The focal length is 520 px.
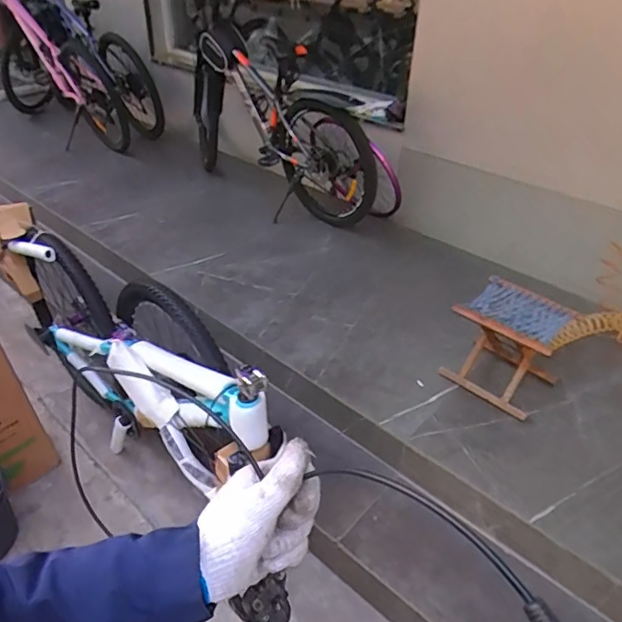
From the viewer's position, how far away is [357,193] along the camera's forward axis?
215.1 centimetres

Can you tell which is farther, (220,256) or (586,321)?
(220,256)

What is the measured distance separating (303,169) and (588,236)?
46.09 inches

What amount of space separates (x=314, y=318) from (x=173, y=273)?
0.652 metres

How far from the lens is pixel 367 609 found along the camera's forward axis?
1.424 m

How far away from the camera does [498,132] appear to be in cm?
220.7

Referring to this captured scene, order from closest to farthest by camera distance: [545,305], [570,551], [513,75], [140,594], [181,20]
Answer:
[140,594] → [570,551] → [545,305] → [513,75] → [181,20]

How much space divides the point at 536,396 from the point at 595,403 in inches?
6.95

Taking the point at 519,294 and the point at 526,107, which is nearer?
the point at 519,294

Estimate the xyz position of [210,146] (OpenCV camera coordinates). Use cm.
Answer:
(-49.4, -80.7, 256.6)

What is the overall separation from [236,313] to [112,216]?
996mm

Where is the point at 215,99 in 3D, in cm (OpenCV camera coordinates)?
(-44.0, -97.3, 240.2)

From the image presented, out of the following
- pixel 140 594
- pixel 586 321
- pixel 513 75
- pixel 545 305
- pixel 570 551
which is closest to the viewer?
pixel 140 594

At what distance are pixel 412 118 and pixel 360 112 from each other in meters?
0.214

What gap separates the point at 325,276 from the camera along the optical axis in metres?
2.069

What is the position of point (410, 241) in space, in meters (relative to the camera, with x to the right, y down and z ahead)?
(0.439, -0.305, 2.301)

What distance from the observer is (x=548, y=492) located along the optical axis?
1.367m

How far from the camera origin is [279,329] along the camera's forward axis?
1843 mm

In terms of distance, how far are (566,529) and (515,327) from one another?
1.727 ft

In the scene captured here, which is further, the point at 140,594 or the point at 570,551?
the point at 570,551

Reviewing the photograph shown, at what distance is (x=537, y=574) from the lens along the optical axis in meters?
1.322

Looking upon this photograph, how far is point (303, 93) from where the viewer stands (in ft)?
6.695

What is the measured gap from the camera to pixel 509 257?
206.9cm
